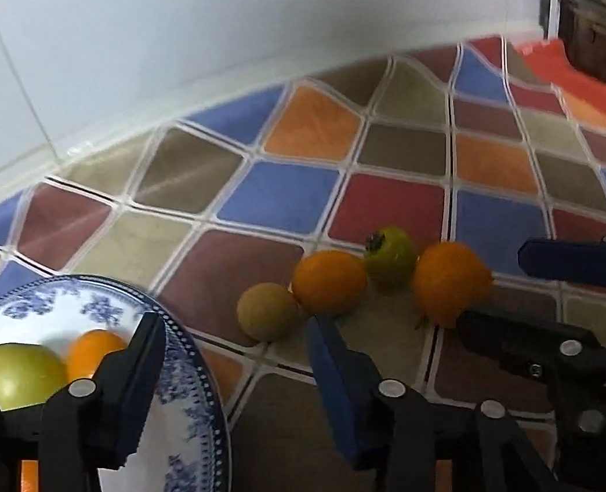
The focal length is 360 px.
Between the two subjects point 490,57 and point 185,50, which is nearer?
point 185,50

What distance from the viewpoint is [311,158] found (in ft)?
0.88

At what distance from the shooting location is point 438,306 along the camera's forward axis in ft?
0.48

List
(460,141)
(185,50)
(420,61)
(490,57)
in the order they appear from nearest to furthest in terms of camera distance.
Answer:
(185,50) → (460,141) → (420,61) → (490,57)

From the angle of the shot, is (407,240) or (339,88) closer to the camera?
(407,240)

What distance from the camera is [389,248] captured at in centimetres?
17.1

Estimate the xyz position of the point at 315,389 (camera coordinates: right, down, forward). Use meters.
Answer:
(0.008, 0.064, 0.150)

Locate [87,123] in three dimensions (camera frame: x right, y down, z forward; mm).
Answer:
(-165, -96, 228)

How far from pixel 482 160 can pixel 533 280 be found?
116mm

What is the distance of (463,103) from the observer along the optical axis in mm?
318

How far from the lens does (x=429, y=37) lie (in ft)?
1.08

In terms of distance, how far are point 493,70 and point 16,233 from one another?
0.52 m

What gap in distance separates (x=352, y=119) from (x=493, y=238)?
161mm

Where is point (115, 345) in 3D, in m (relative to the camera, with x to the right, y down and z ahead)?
(-0.083, 0.046, 0.141)

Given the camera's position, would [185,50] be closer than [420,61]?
Yes

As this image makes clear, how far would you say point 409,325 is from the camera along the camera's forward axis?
6.62 inches

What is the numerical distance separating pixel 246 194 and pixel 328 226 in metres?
0.07

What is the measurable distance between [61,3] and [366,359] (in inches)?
10.79

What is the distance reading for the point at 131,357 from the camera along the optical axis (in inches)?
3.38

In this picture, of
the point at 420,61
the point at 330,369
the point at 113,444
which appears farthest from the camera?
the point at 420,61

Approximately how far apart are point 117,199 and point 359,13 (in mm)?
278

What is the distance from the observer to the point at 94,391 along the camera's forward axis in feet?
0.22

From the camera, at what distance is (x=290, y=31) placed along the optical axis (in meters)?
0.27
